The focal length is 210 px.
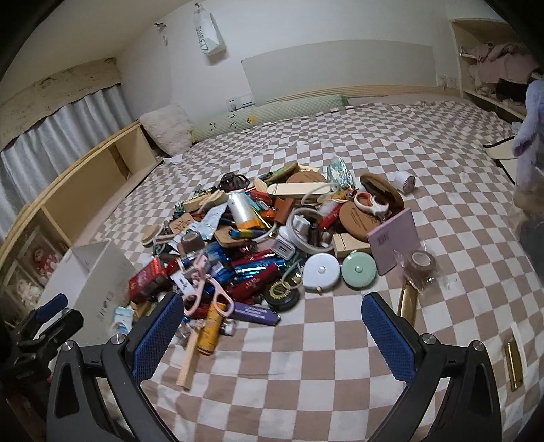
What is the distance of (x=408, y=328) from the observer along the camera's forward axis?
7.0cm

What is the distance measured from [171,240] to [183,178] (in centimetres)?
39.8

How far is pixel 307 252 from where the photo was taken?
1.044 feet

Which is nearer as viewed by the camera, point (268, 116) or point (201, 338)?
point (201, 338)

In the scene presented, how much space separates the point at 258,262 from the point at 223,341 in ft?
0.434

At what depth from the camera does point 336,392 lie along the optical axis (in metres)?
0.174

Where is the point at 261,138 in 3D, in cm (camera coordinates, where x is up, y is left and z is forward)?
(42.4, 5.3, 86.5)

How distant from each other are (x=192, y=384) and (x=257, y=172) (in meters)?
0.557

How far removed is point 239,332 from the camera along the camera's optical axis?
269 millimetres

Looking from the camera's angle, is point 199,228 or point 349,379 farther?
point 199,228

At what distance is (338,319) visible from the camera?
0.243 metres

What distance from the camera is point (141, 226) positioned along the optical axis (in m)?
0.597

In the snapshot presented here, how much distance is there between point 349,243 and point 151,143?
1200mm

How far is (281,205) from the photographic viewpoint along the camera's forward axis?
0.395 meters

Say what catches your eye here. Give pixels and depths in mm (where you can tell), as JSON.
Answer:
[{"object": "gold tube", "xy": [408, 303], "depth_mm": 216}, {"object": "wooden stick", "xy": [190, 353], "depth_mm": 242}, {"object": "box", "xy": [91, 272]}, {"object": "tape roll", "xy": [422, 265], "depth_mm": 221}]

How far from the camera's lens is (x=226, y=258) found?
0.362 meters

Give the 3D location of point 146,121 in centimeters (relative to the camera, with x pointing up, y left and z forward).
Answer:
(60.1, 68.2, 85.4)

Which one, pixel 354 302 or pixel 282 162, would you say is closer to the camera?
pixel 354 302
